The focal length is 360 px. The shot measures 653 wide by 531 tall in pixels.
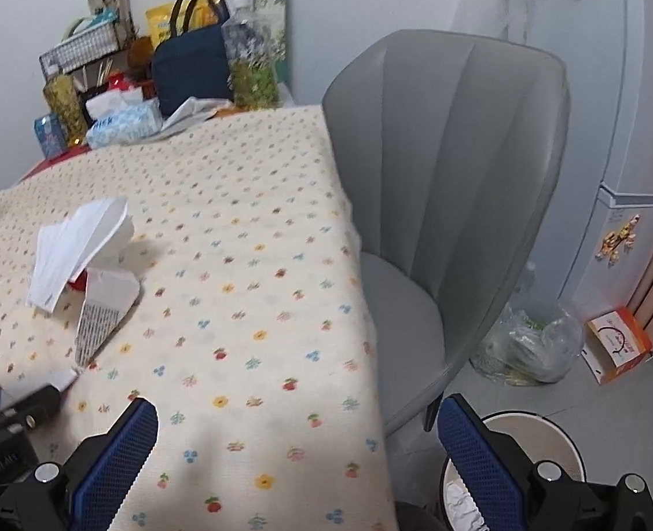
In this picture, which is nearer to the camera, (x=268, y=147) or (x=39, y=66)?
(x=268, y=147)

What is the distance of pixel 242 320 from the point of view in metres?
0.214

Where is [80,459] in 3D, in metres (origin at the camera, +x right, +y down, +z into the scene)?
(-0.059, 0.046, 0.062)

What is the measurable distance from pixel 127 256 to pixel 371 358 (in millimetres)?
223

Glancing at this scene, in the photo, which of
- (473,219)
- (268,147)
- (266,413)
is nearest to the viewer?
(266,413)

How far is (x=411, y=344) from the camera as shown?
558 mm

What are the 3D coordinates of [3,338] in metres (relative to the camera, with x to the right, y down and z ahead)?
(-0.273, 0.055, 0.203)

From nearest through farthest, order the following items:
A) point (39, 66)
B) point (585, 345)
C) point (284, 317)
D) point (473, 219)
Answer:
1. point (284, 317)
2. point (473, 219)
3. point (39, 66)
4. point (585, 345)

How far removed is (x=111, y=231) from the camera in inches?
8.22

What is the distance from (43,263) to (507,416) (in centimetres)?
61.2

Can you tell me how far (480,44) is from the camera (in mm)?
472

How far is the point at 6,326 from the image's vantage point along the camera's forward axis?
0.215 m

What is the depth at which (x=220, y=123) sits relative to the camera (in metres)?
0.547

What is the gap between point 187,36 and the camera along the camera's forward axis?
0.574 meters

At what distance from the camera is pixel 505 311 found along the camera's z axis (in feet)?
2.902

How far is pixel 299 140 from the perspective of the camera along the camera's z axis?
46.3cm

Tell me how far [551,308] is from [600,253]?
22.7 cm

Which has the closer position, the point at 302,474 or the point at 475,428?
the point at 475,428

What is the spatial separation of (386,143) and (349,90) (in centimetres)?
12.5

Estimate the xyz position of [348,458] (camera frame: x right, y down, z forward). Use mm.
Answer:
(12, 87, 145)

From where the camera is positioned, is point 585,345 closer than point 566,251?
No

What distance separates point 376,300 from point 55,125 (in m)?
0.807

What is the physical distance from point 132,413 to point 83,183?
0.506m
